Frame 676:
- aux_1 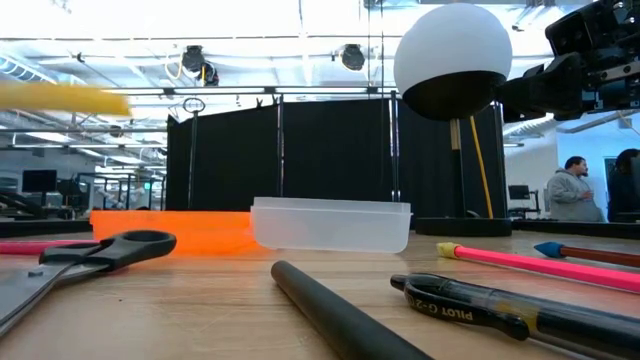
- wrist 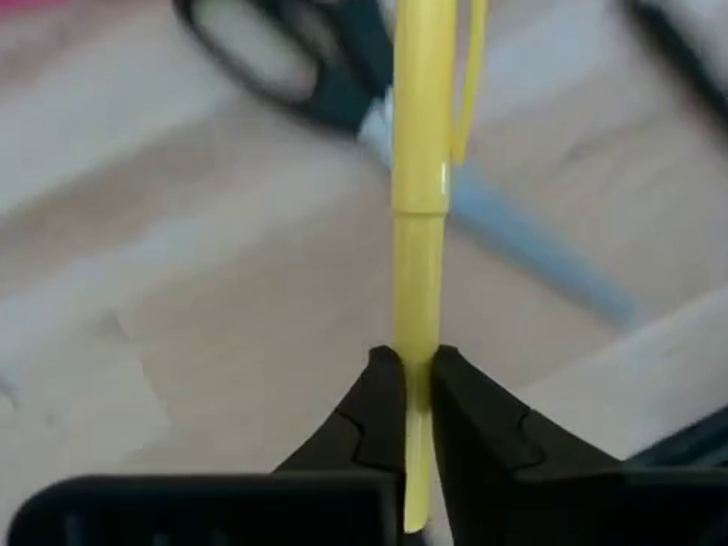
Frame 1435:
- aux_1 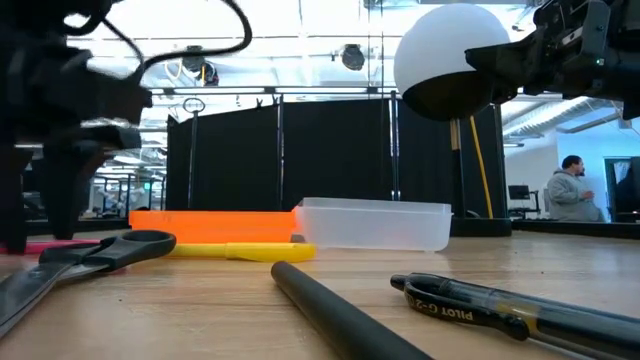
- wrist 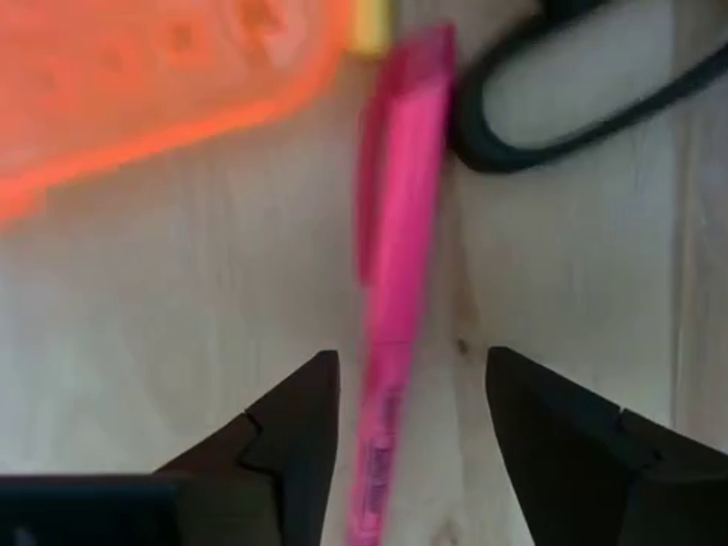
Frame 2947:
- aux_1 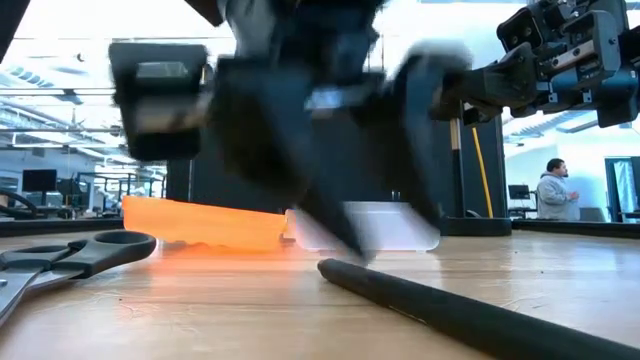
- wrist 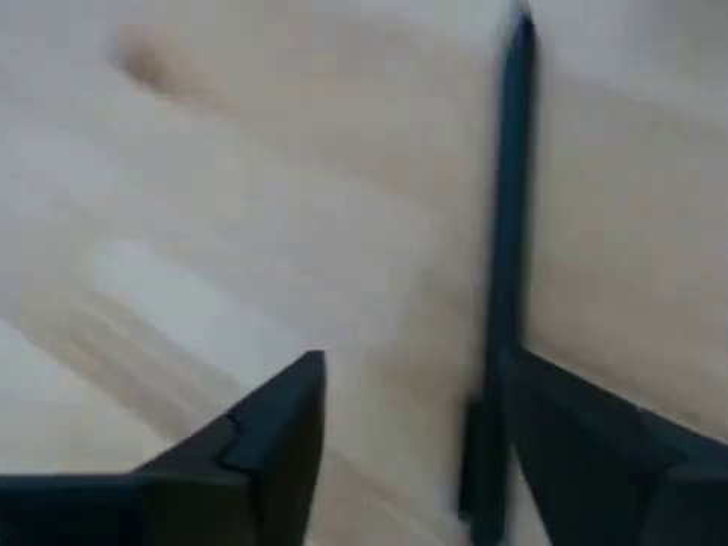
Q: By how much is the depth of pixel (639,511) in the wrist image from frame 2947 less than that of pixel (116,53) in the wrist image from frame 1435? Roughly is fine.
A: 4 centimeters
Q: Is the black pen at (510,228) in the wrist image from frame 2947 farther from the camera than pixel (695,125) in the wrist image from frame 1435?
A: Yes
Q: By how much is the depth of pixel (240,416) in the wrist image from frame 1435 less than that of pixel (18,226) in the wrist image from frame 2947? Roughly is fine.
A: 10 centimeters
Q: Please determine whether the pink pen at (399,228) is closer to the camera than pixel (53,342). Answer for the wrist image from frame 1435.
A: Yes
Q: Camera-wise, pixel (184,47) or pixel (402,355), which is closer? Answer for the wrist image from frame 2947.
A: Pixel (402,355)
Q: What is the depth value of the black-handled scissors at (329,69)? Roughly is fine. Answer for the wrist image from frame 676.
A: About 17 centimeters
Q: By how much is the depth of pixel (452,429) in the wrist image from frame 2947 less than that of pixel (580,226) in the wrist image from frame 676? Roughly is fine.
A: 6 centimeters
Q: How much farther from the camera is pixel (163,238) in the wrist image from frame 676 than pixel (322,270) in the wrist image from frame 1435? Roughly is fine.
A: 6 centimeters
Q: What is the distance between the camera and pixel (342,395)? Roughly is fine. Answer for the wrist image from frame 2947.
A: About 13 centimeters
